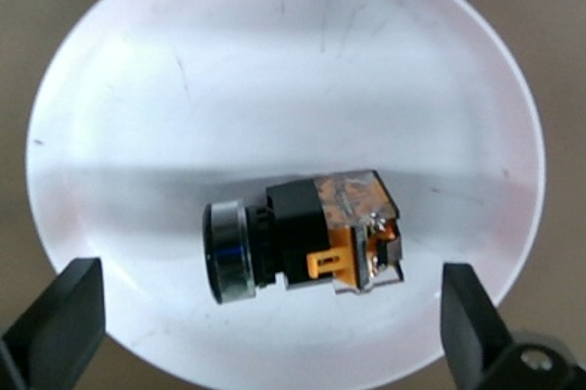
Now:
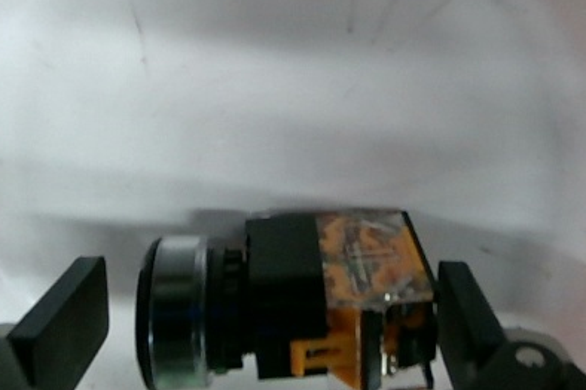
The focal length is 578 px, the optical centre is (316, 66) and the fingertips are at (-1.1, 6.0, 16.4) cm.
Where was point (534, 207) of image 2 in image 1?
[461, 156]
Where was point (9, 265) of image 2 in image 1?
[99, 243]
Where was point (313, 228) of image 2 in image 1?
[312, 187]
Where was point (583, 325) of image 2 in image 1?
[505, 231]
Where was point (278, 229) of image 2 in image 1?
[289, 190]
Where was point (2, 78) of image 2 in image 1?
[88, 112]
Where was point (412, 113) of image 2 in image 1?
[370, 101]
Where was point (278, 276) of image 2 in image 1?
[293, 214]
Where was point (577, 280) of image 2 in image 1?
[498, 202]
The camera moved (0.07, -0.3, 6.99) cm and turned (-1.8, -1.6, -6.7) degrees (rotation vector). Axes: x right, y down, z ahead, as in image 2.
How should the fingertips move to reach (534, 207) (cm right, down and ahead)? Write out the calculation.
Match in image 1: (461, 156)
Lens distortion: small
With the camera's turn undone = (461, 156) rotated by (1.8, 1.6, 6.7) degrees = (467, 155)
Parallax in x = 467 − 534 = -67 px
Pixels from centre = 467 − 316 = 151 px
Depth = (focal length × move right − pixels from centre × move ahead) / parallax = (578 × 0.07 − 151 × 6.99) / (-67) = (40.46 − 1055.49) / (-67) = -1015.03 / (-67) = 15.1 cm
Right of the camera = (x − centre x) × depth / focal length = (534 − 316) × 15.1 / 578 = 5.7 cm
Down from the camera = (y − centre y) × depth / focal length = (207 − 66) × 15.1 / 578 = 3.7 cm
Offset = (right, down, depth) − fingertips = (5.7, 3.7, 15.1) − (-1.1, 6.0, 16.4) = (6.8, -2.3, -1.3) cm
If I closed now, would that point be between the fingertips? no
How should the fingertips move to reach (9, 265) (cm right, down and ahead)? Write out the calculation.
Match in image 1: (99, 243)
Lens distortion: small
With the camera's turn undone = (99, 243) rotated by (1.8, 1.6, 6.7) degrees = (101, 197)
Parallax in x = 101 − 9 = 92 px
Pixels from centre = 101 − 316 = -215 px
Depth = (focal length × move right − pixels from centre × move ahead) / parallax = (578 × 0.07 − (-215) × 6.99) / 92 = (40.46 − (-1502.85)) / 92 = 1543.31 / 92 = 16.8 cm
Right of the camera = (x − centre x) × depth / focal length = (9 − 316) × 16.8 / 578 = -8.9 cm
Down from the camera = (y − centre y) × depth / focal length = (265 − 66) × 16.8 / 578 = 5.8 cm
Offset = (right, down, depth) − fingertips = (-8.9, 5.8, 16.8) − (-1.1, 6.0, 16.4) = (-7.8, -0.2, 0.4) cm
If I closed now, would that point be between the fingertips? no
